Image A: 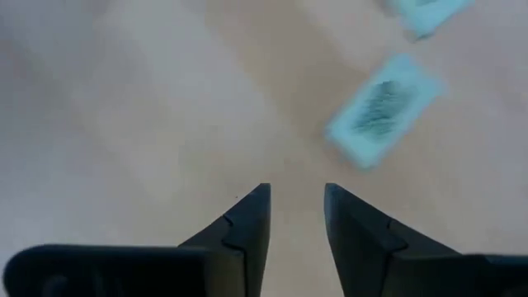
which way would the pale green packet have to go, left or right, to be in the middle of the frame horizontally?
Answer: Left.
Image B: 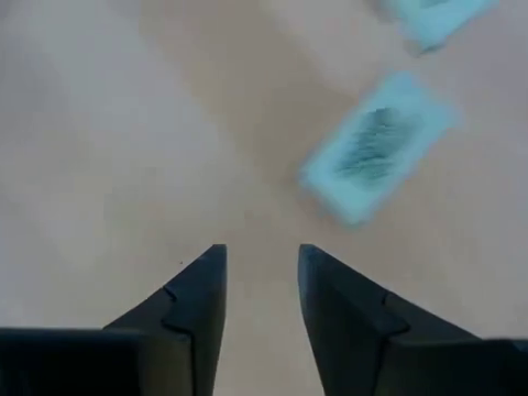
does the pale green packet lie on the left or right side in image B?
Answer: Right.
